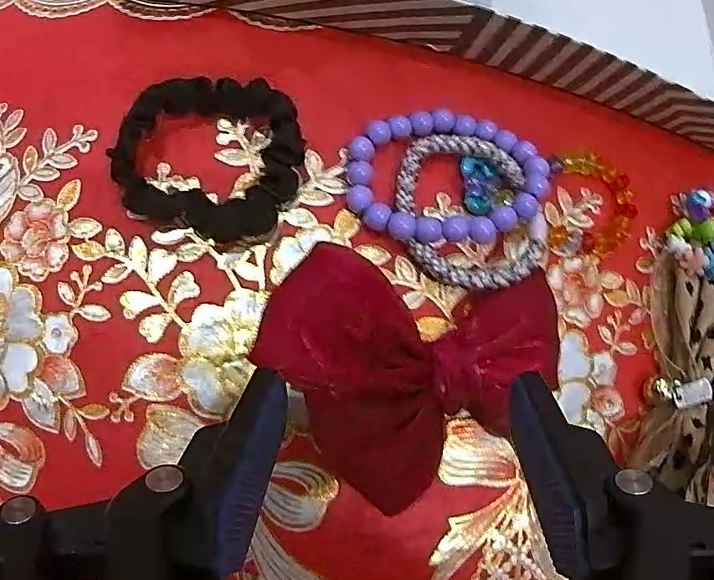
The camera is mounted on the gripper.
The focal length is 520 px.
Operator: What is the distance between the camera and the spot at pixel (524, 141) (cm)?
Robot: Roughly 18.4 centimetres.
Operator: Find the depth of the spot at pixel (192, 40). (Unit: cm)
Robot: Roughly 18.2 centimetres.
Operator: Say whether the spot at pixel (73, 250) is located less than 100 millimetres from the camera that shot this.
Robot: No.
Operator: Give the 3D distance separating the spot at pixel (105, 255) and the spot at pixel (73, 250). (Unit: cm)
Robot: Roughly 1.3 centimetres.
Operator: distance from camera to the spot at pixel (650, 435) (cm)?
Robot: Roughly 18.1 centimetres.
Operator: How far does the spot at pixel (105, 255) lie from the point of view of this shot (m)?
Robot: Roughly 0.165 metres.
